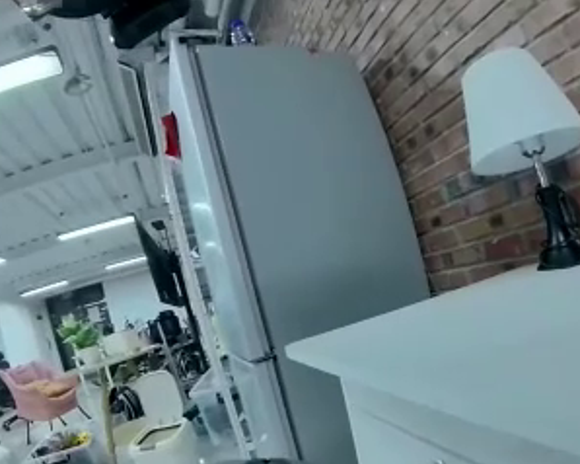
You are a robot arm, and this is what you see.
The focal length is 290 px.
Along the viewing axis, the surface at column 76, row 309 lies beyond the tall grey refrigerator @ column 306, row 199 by 2.951 m.
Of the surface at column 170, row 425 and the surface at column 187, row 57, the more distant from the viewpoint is the surface at column 170, row 425.
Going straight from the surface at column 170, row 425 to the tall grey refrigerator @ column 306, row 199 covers 1.066 m.
